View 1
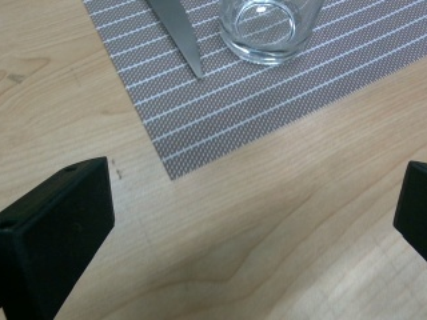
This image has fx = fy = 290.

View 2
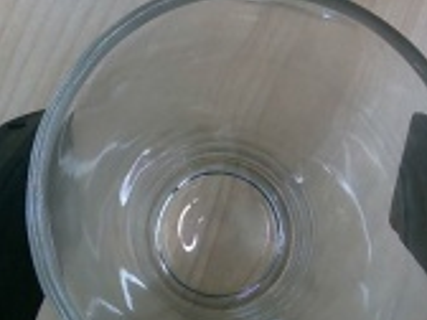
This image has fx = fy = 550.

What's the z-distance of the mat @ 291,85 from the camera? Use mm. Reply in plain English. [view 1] 171mm or so.
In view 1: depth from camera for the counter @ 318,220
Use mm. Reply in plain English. Roughly 144mm from the viewpoint.
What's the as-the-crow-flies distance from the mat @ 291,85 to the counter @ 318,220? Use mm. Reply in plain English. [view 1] Best guess: 80mm.
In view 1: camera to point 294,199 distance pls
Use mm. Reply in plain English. It's roughly 148mm from the lens.
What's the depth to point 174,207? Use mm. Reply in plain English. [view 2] 179mm.
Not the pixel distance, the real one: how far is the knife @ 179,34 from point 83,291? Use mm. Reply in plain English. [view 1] Approximately 153mm.
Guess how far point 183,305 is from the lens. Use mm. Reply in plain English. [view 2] 174mm.
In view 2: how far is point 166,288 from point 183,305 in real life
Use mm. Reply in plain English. The distance is about 8mm.
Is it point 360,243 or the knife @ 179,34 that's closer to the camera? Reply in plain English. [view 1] Closer: point 360,243
